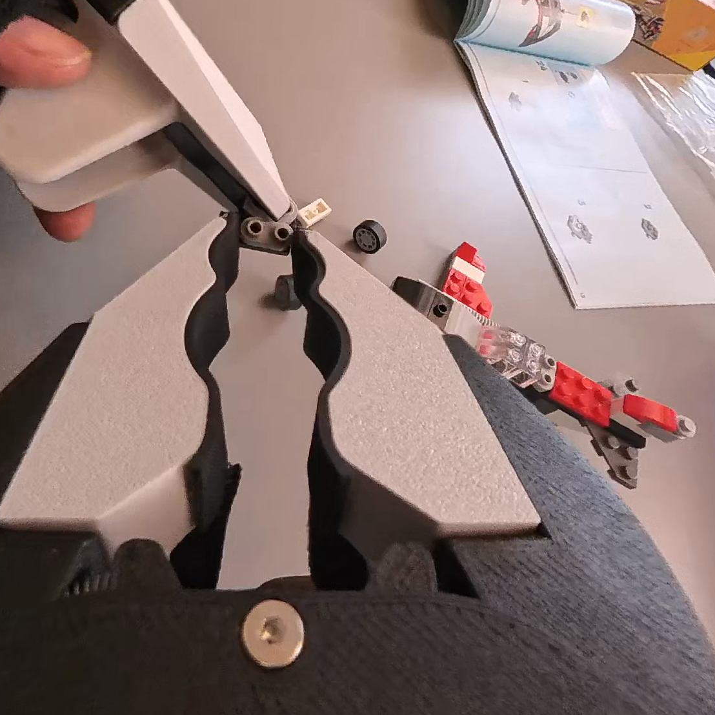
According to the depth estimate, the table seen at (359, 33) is 295 millimeters from the camera.
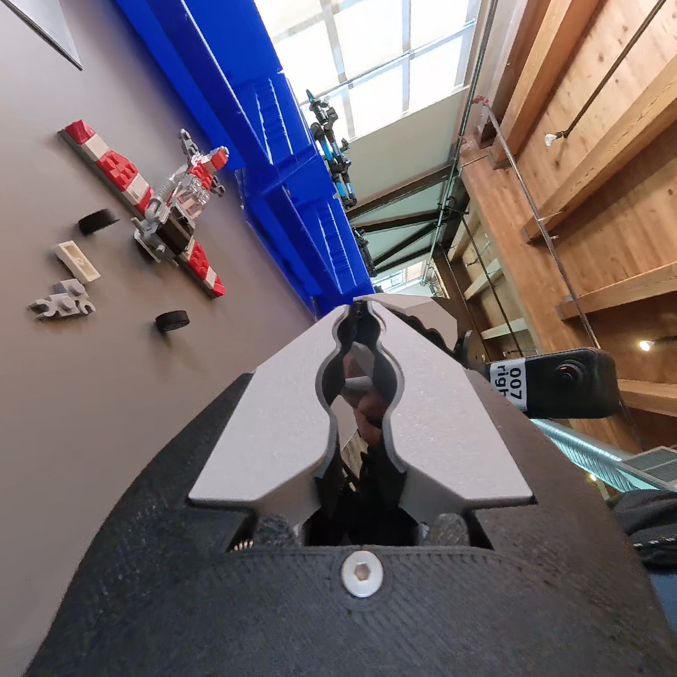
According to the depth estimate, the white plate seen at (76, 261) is 142 millimeters from the camera.
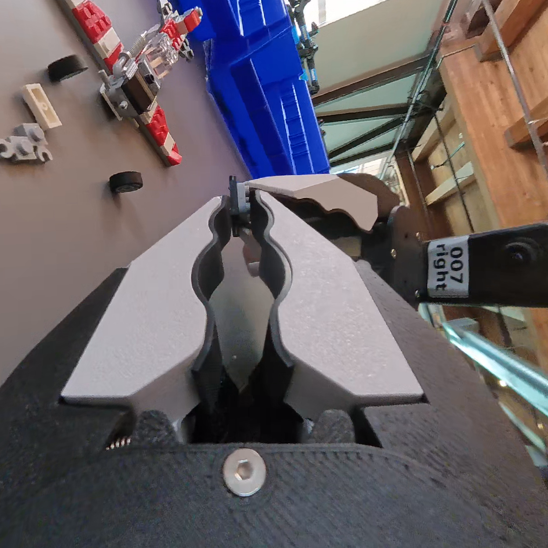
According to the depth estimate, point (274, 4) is 372 millimeters from the camera.
